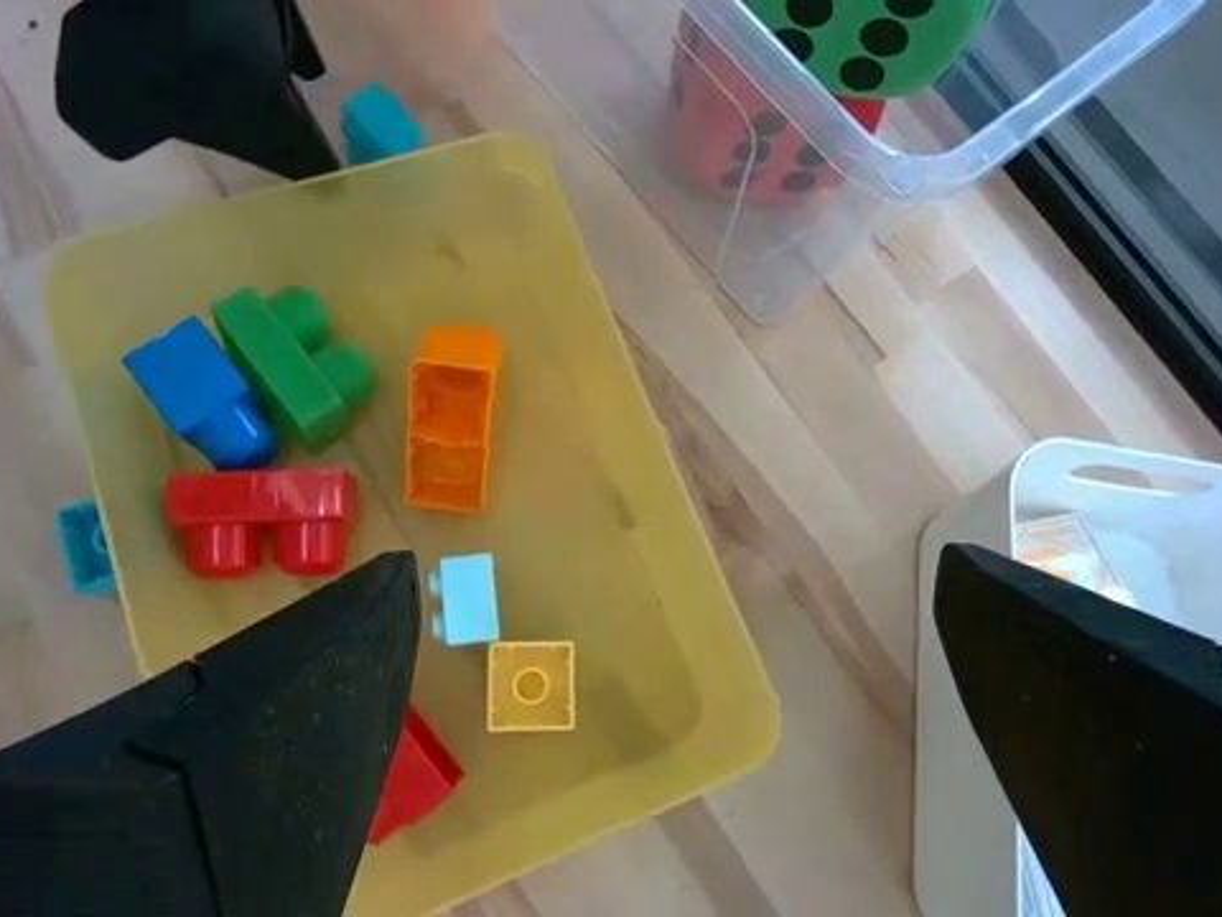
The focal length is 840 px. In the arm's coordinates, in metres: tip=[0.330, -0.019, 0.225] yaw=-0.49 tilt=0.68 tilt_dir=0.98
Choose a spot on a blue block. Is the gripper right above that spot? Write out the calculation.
Blue block: at (194, 390)
Where the gripper would land: (596, 682)
Error right in the image: about -0.154 m
Error up in the image: about 0.102 m
Image right, in the arm's axes = (cos(yaw), sin(yaw)) = (cos(-0.49), sin(-0.49)) = (0.882, -0.471)
Image up, in the arm's axes = (-sin(yaw), cos(yaw)) = (0.471, 0.882)
Move = error right * image right + error up * image up = -0.154 * (0.882, -0.471) + 0.102 * (0.471, 0.882) = (-0.088, 0.162) m
Target = tip + move = (0.330, -0.019) + (-0.088, 0.162) = (0.242, 0.143) m
Distance to move = sqrt((-0.088)^2 + 0.162^2) = 0.184 m
Lined up (within 0.02 m)? 0.184 >= 0.02, so no
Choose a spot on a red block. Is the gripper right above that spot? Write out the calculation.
Red block: at (263, 518)
Where the gripper would land: (596, 682)
Error right in the image: about -0.124 m
Error up in the image: about 0.055 m
Image right, in the arm's axes = (cos(yaw), sin(yaw)) = (cos(-0.49), sin(-0.49)) = (0.882, -0.471)
Image up, in the arm's axes = (-sin(yaw), cos(yaw)) = (0.471, 0.882)
Move = error right * image right + error up * image up = -0.124 * (0.882, -0.471) + 0.055 * (0.471, 0.882) = (-0.083, 0.107) m
Target = tip + move = (0.330, -0.019) + (-0.083, 0.107) = (0.247, 0.088) m
Distance to move = sqrt((-0.083)^2 + 0.107^2) = 0.135 m
Lined up (within 0.02 m)? 0.135 >= 0.02, so no
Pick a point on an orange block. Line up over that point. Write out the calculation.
Orange block: at (451, 413)
Where the gripper would land: (596, 682)
Error right in the image: about -0.059 m
Error up in the image: about 0.099 m
Image right, in the arm's axes = (cos(yaw), sin(yaw)) = (cos(-0.49), sin(-0.49)) = (0.882, -0.471)
Image up, in the arm's axes = (-sin(yaw), cos(yaw)) = (0.471, 0.882)
Move = error right * image right + error up * image up = -0.059 * (0.882, -0.471) + 0.099 * (0.471, 0.882) = (-0.005, 0.115) m
Target = tip + move = (0.330, -0.019) + (-0.005, 0.115) = (0.325, 0.096) m
Distance to move = sqrt((-0.005)^2 + 0.115^2) = 0.115 m
Lined up before moving (within 0.02 m)? 0.115 >= 0.02, so no
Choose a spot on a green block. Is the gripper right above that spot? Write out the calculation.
Green block: at (296, 360)
Where the gripper would land: (596, 682)
Error right in the image: about -0.119 m
Error up in the image: about 0.118 m
Image right, in the arm's axes = (cos(yaw), sin(yaw)) = (cos(-0.49), sin(-0.49)) = (0.882, -0.471)
Image up, in the arm's axes = (-sin(yaw), cos(yaw)) = (0.471, 0.882)
Move = error right * image right + error up * image up = -0.119 * (0.882, -0.471) + 0.118 * (0.471, 0.882) = (-0.049, 0.160) m
Target = tip + move = (0.330, -0.019) + (-0.049, 0.160) = (0.281, 0.141) m
Distance to move = sqrt((-0.049)^2 + 0.160^2) = 0.167 m
Lined up (within 0.02 m)? 0.167 >= 0.02, so no
